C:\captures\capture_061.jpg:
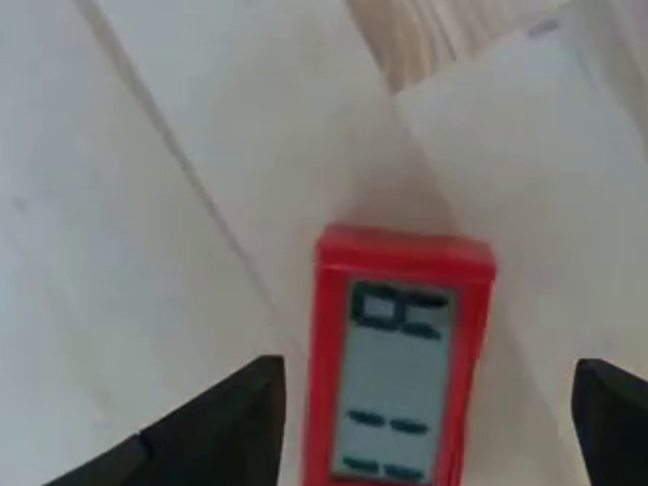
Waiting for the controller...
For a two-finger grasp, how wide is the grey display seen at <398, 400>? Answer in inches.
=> 0.8 inches wide.
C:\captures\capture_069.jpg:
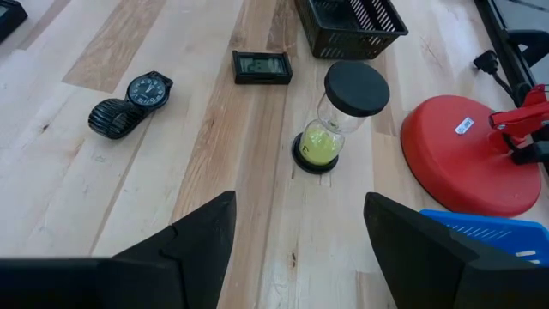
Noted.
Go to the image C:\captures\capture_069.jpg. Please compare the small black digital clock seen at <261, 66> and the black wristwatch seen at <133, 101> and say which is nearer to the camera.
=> The nearer one is the black wristwatch.
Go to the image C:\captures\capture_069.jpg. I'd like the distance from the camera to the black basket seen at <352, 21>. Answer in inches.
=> Estimated at 15.8 inches.
